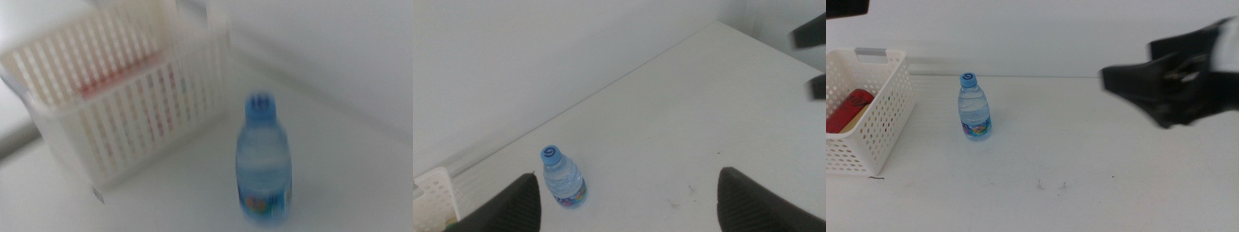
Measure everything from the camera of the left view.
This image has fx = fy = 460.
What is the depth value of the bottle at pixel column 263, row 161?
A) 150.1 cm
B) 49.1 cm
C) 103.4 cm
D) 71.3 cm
B)
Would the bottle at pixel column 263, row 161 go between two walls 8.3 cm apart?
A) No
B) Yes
B)
